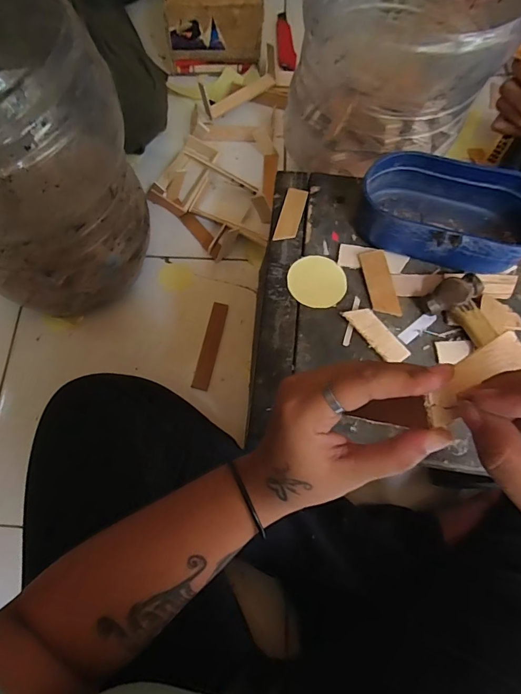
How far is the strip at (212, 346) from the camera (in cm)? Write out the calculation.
Opposite edges: (222, 303), (198, 390)
True span ≈ 13.1 cm
Apparent span = sqrt((222 - 198)^2 + (390 - 303)^2) = 90 px
Focal length ≈ 390 px
Distance = focal length * true span / apparent span = 390 * 13.1 / 90 = 56.8 cm
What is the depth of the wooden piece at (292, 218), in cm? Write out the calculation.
Opposite edges: (298, 189), (283, 240)
True span ≈ 5.4 cm
Apparent span = sqrt((298 - 283)^2 + (240 - 189)^2) = 53 px
Distance = focal length * true span / apparent span = 390 * 5.4 / 53 = 39.7 cm
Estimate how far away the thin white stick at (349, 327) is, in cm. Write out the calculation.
Opposite edges: (357, 296), (344, 346)
True span ≈ 4.7 cm
Apparent span = sqrt((357 - 344)^2 + (346 - 296)^2) = 52 px
Distance = focal length * true span / apparent span = 390 * 4.7 / 52 = 35.2 cm
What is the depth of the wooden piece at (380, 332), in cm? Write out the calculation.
Opposite edges: (354, 310), (401, 362)
True span ≈ 6.2 cm
Apparent span = sqrt((401 - 354)^2 + (362 - 310)^2) = 70 px
Distance = focal length * true span / apparent span = 390 * 6.2 / 70 = 34.5 cm
